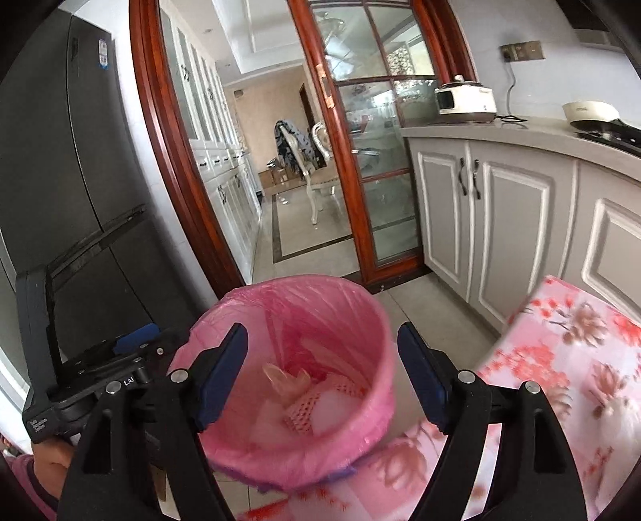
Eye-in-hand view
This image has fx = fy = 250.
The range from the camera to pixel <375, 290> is 130 cm.
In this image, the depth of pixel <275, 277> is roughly 175 cm.
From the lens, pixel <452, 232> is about 87 cm away.
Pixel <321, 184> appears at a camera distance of 226 cm.
